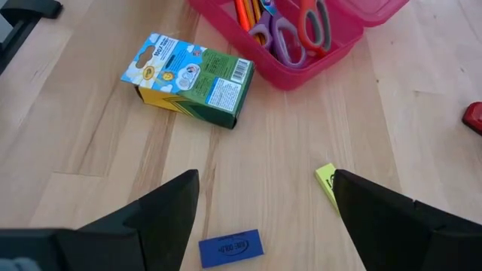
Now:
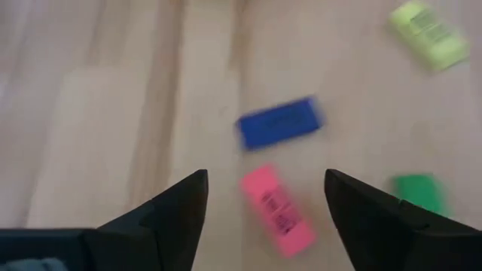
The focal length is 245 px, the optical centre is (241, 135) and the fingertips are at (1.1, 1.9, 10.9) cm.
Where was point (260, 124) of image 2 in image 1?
[214, 247]
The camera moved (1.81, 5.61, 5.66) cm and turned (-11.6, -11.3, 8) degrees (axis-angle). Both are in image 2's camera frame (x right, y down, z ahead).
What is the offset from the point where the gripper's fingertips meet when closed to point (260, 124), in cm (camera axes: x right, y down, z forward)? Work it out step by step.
Match in image 1: (214, 247)
Lens distortion: small
Without the rotation = (214, 247) rotated by (11.6, 11.3, -8) degrees = (274, 191)
Disparity in y = 191 - 124 = 67 px
Pixels from centre = 191 - 135 = 56 px
Depth = (focal length * move down - pixels from centre * move ahead) / disparity = (245 * 5.61 - 56 * 5.66) / 67 = (1374.45 - 316.96) / 67 = 1057.49 / 67 = 15.8 cm
Right of the camera = (x - centre x) * depth / focal length = (260 - 241) * 15.8 / 245 = 1.2 cm
Down from the camera = (y - centre y) * depth / focal length = (124 - 135) * 15.8 / 245 = -0.7 cm
Offset = (right, down, depth) - fingertips = (1.2, -0.7, 15.8) - (1.1, 1.9, 10.9) = (0.1, -2.6, 4.9) cm
Between the fingers? no
